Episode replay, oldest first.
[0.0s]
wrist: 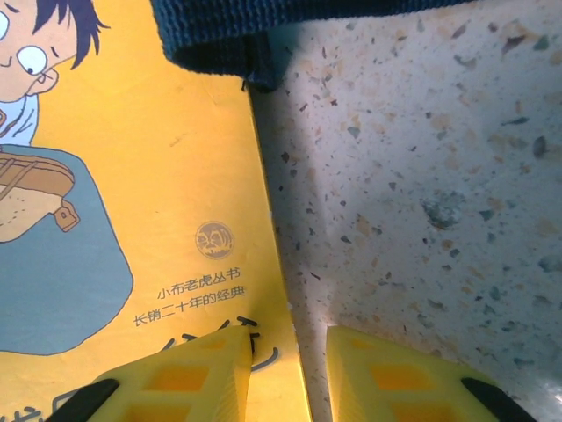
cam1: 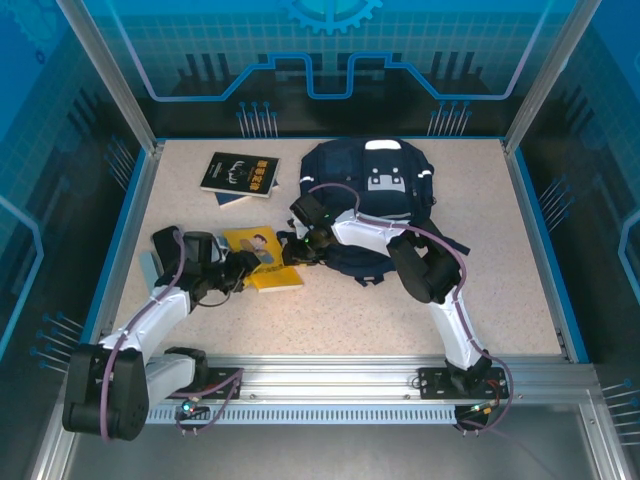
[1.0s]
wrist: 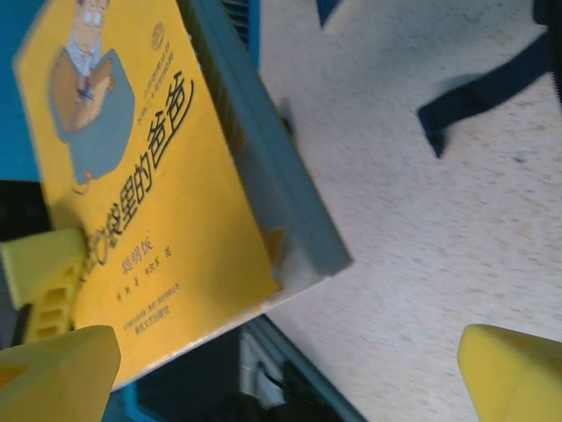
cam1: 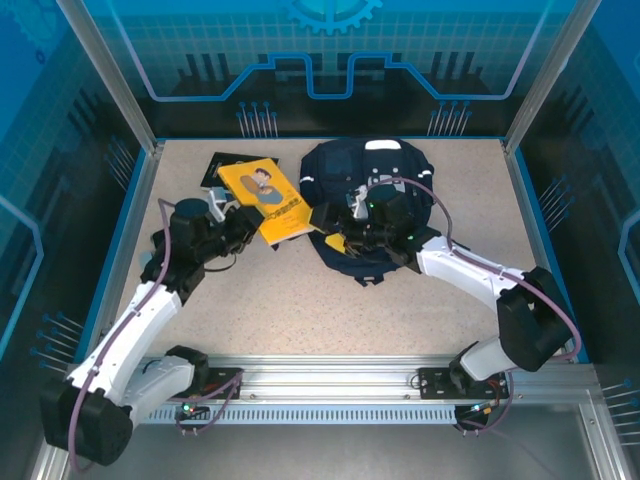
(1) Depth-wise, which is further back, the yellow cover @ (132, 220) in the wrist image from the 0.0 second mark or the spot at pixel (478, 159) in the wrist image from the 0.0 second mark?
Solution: the yellow cover @ (132, 220) in the wrist image from the 0.0 second mark
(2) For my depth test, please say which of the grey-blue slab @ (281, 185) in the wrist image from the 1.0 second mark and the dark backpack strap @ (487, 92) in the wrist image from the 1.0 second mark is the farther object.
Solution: the dark backpack strap
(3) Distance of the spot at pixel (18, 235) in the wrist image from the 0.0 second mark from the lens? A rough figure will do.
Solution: about 10 cm
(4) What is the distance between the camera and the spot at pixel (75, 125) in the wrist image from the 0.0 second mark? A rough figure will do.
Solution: about 9 cm
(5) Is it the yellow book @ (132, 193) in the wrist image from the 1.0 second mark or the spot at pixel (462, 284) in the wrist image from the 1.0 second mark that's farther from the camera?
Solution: the spot at pixel (462, 284) in the wrist image from the 1.0 second mark
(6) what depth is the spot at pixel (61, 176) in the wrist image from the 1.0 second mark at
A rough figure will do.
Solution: about 19 cm
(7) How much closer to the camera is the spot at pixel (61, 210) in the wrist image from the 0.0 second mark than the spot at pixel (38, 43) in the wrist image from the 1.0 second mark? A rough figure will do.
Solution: 10 cm
